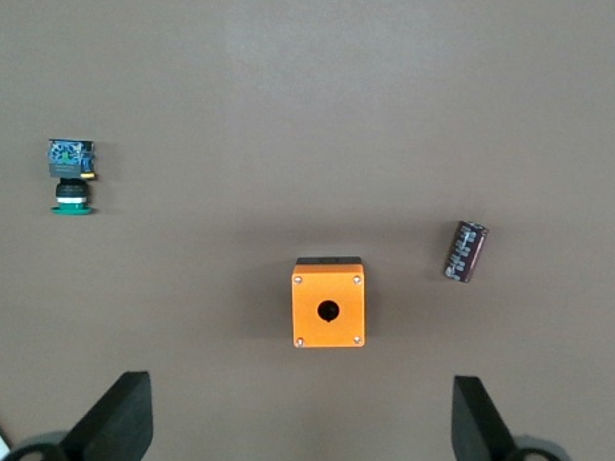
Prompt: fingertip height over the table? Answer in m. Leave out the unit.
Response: 0.398

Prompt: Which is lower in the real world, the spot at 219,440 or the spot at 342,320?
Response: spot at 219,440

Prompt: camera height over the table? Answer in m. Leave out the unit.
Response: 0.549

